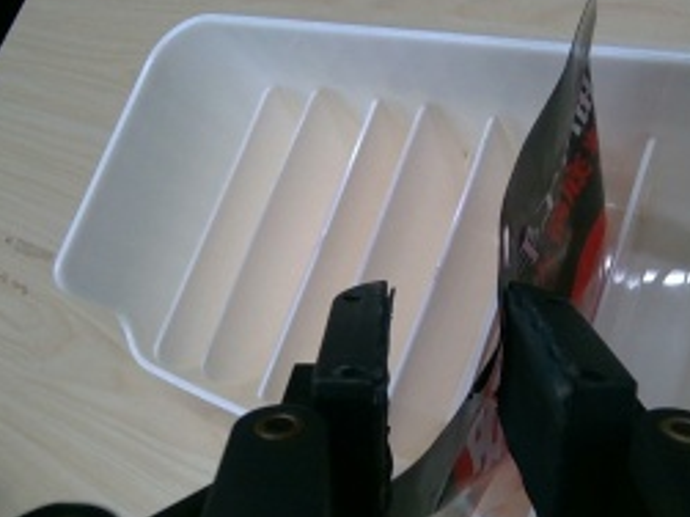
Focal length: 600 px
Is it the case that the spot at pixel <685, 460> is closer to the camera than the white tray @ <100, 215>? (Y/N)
Y
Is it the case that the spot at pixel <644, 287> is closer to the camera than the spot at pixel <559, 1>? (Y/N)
Y
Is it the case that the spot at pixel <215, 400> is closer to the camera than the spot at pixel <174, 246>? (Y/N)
Y
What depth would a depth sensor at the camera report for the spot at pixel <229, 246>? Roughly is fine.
25 centimeters
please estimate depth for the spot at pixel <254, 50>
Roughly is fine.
25 centimeters
